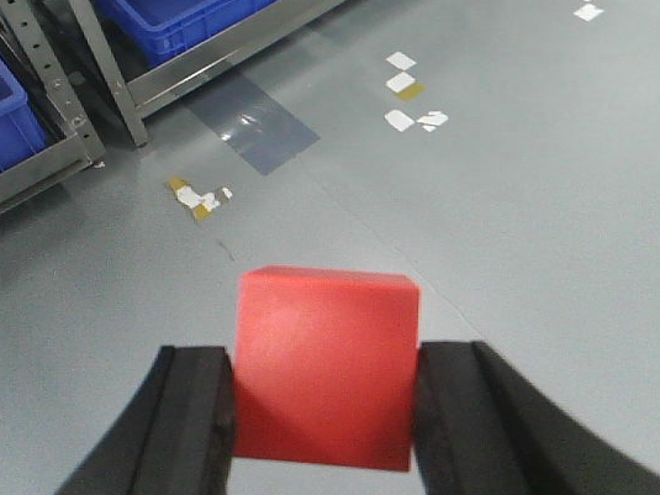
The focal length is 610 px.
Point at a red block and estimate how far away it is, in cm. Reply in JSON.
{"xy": [326, 357], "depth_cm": 11.1}
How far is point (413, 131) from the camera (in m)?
1.553
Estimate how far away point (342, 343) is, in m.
0.111
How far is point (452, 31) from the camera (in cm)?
175.7
